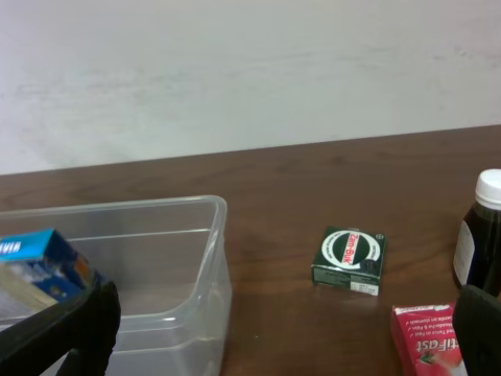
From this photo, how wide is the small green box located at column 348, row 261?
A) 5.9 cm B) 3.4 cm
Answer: A
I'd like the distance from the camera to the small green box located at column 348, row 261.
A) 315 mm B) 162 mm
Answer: A
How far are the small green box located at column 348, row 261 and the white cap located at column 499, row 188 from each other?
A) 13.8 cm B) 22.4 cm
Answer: A
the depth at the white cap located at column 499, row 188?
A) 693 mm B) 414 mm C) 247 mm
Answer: C
